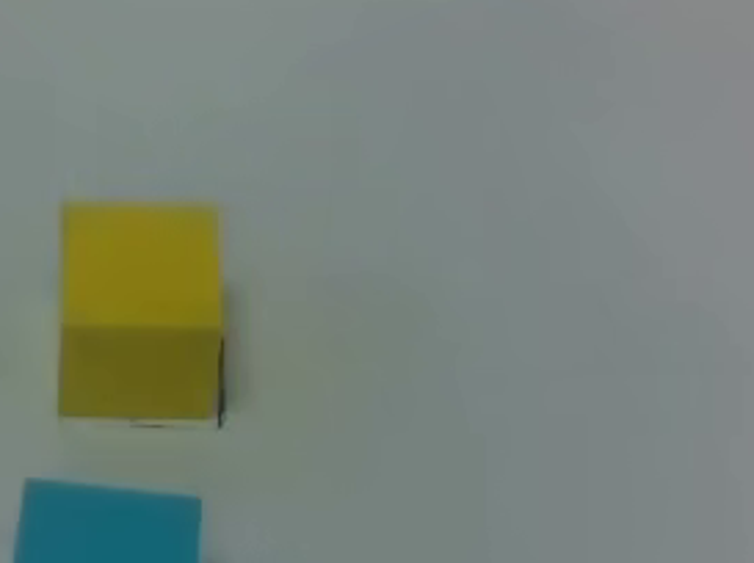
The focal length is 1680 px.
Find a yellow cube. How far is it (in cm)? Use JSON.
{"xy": [139, 263], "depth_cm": 42.2}
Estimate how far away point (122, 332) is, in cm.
41.3
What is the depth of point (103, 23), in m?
0.535
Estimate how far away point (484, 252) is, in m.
0.486
